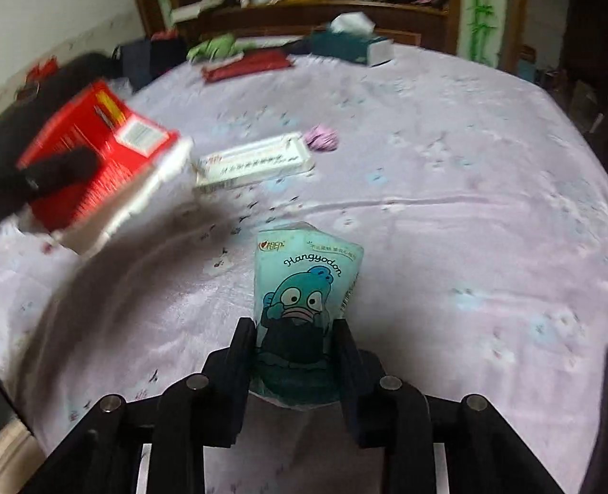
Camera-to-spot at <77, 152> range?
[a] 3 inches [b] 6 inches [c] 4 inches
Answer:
c
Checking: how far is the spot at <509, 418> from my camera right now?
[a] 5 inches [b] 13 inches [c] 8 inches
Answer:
a
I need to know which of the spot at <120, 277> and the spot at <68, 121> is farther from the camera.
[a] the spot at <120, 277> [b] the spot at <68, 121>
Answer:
a
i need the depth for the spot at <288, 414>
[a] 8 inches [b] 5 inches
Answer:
b
